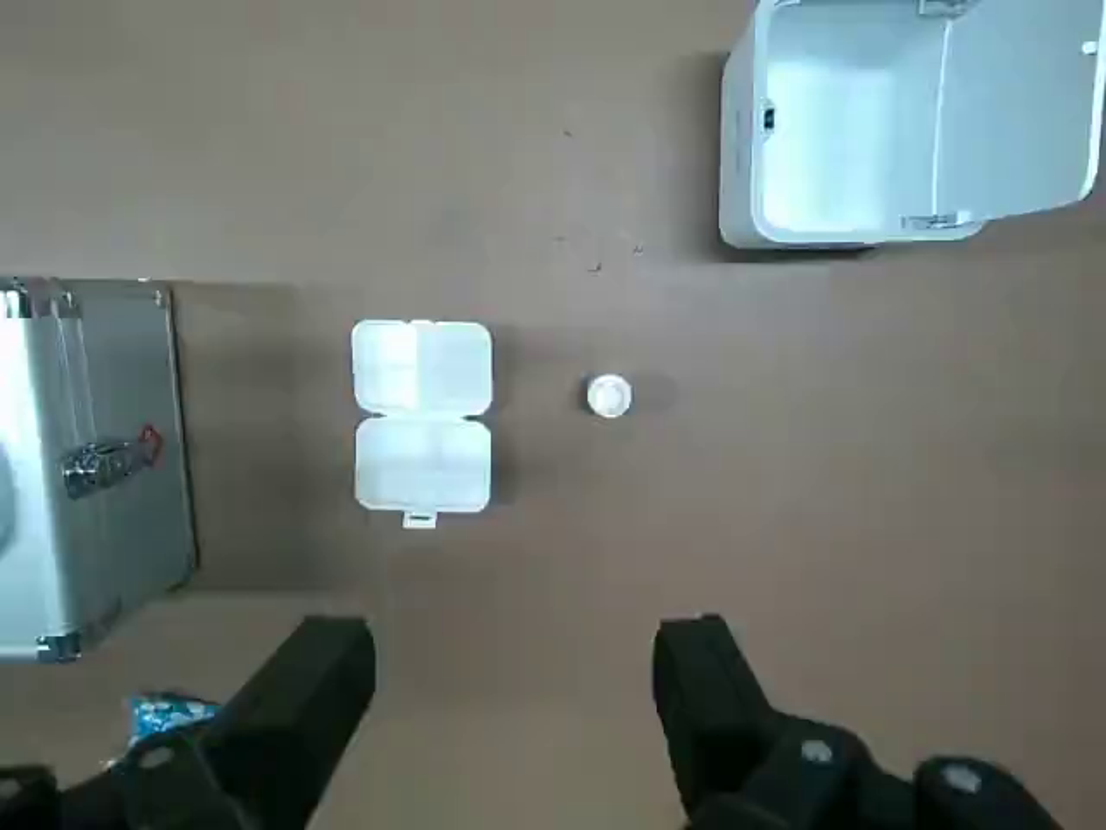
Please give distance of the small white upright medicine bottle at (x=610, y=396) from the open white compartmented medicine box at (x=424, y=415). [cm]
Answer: Around 15.3 cm, point to point.
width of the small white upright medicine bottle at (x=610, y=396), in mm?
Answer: That'd be about 33 mm.
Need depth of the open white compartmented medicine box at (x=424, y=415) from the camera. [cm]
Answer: About 54.1 cm from the camera.
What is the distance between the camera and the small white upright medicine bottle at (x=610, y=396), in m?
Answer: Roughly 0.507 m from the viewpoint.
